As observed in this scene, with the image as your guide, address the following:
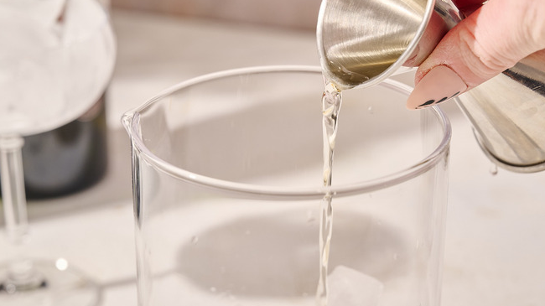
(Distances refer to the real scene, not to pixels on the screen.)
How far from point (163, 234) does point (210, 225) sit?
21 millimetres

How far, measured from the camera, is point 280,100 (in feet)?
1.39

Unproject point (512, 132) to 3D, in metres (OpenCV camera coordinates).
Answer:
(0.13, -0.01, 0.41)

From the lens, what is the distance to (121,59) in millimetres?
952

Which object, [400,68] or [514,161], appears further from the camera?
[514,161]

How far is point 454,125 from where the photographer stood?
0.81 metres

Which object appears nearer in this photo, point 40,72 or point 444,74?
point 444,74

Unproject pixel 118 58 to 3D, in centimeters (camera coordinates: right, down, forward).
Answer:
(-19, -12, 95)

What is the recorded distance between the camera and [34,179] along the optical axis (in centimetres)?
66

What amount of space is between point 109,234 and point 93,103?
107 millimetres

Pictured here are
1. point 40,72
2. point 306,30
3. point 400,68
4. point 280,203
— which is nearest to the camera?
point 280,203

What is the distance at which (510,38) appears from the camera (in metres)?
0.34

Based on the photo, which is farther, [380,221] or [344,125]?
[344,125]

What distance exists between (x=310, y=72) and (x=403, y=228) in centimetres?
11

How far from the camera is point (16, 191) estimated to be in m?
0.57

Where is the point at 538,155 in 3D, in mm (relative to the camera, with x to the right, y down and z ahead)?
(141, 1, 412)

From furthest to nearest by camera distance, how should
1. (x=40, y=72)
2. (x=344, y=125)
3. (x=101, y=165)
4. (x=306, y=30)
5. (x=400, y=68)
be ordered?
(x=306, y=30) > (x=101, y=165) > (x=40, y=72) > (x=344, y=125) > (x=400, y=68)

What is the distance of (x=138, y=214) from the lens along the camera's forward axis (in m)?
0.33

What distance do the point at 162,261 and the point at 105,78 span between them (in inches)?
11.0

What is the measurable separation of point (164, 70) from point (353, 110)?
54cm

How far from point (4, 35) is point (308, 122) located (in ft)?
0.85

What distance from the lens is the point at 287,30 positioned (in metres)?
1.06

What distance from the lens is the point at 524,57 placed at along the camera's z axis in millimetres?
361
